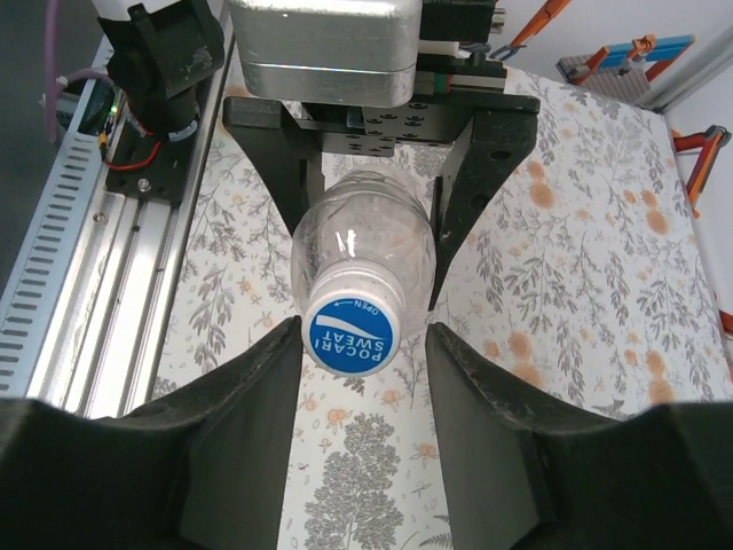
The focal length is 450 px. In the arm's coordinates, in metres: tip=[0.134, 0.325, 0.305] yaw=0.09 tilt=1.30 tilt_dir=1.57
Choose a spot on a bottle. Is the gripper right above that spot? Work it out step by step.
Bottle: pixel (362, 260)
Going straight down, the gripper lands at: (363, 331)
Offset right in the picture ≈ -0.004 m
Offset up in the picture ≈ 0.020 m
Picture right, in the arm's axes = (cos(yaw), sin(yaw)) = (cos(0.09), sin(0.09)) = (0.996, 0.090)
Picture up, in the arm's axes = (-sin(yaw), cos(yaw)) = (-0.090, 0.996)
Move = offset right * picture right + offset up * picture up = -0.004 * (0.996, 0.090) + 0.020 * (-0.090, 0.996) = (-0.006, 0.020) m
Target = tip + move = (0.134, 0.325) + (-0.006, 0.020) = (0.128, 0.345) m
Length of the move = sqrt((-0.006)^2 + 0.020^2) = 0.021 m
Lined up (within 0.02 m)? 0.021 >= 0.02, so no
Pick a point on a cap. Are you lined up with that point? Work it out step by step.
Cap: pixel (352, 329)
Going straight down, the gripper lands at: (363, 331)
Offset right in the picture ≈ -0.009 m
Offset up in the picture ≈ -0.005 m
Picture right, in the arm's axes = (cos(yaw), sin(yaw)) = (cos(0.09), sin(0.09)) = (0.996, 0.090)
Picture up, in the arm's axes = (-sin(yaw), cos(yaw)) = (-0.090, 0.996)
Move = offset right * picture right + offset up * picture up = -0.009 * (0.996, 0.090) + (-0.005) * (-0.090, 0.996) = (-0.009, -0.006) m
Target = tip + move = (0.134, 0.325) + (-0.009, -0.006) = (0.125, 0.319) m
Length of the move = sqrt((-0.009)^2 + (-0.006)^2) = 0.011 m
Lined up (within 0.02 m)? 0.011 < 0.02, so yes
